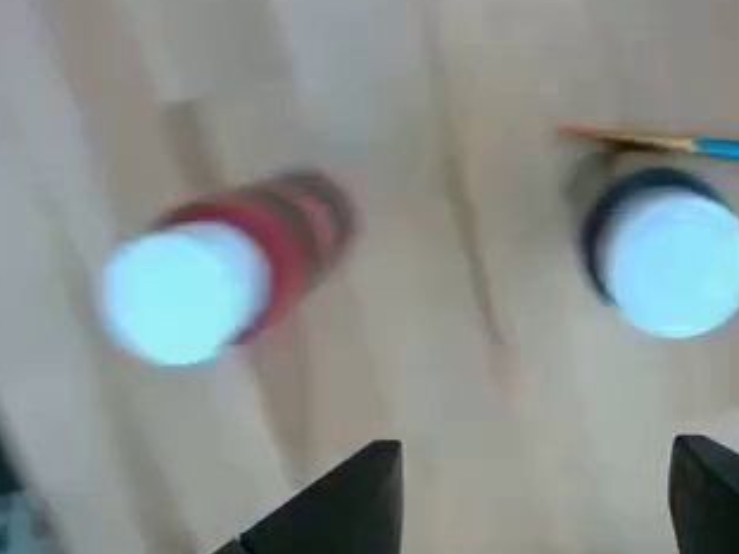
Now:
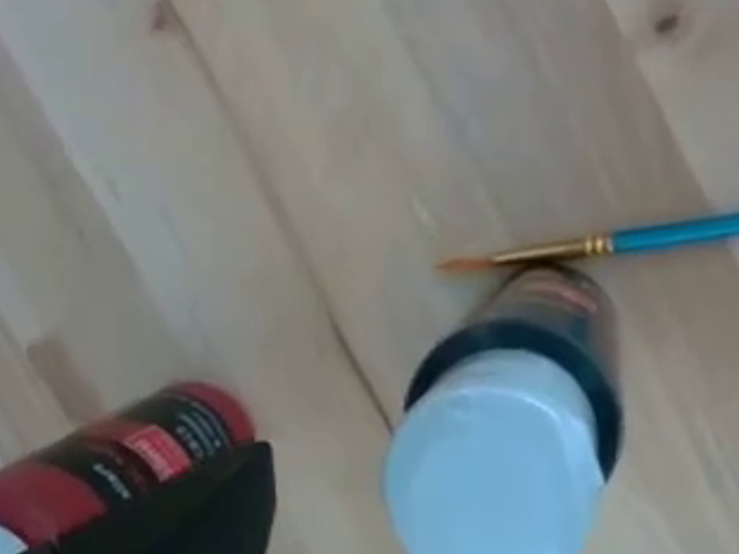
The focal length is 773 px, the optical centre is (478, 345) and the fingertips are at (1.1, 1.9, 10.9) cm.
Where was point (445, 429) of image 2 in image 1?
[662, 226]
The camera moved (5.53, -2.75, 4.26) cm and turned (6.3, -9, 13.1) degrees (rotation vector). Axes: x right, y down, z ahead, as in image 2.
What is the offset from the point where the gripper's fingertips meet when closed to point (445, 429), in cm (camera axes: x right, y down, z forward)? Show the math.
In image 1: (662, 226)
Lens distortion: small
Without the rotation = (662, 226) rotated by (-6.3, 9, -13.1) degrees = (768, 254)
Disparity in x = 768 - 445 = 323 px
Pixels from centre = 768 - 478 = 290 px
Depth = (focal length * move right - pixels from centre * move ahead) / disparity = (773 * 5.53 - 290 * 4.26) / 323 = (4274.69 - 1235.4) / 323 = 3039.29 / 323 = 9.4 cm
Right of the camera = (x - centre x) * depth / focal length = (445 - 478) * 9.4 / 773 = -0.4 cm
Down from the camera = (y - centre y) * depth / focal length = (429 - 345) * 9.4 / 773 = 1.0 cm
From the fingertips = (right, down, depth) - fingertips = (-0.4, 1.0, 9.4) - (1.1, 1.9, 10.9) = (-1.5, -0.9, -1.5) cm
Is that point where the fingertips would close? maybe
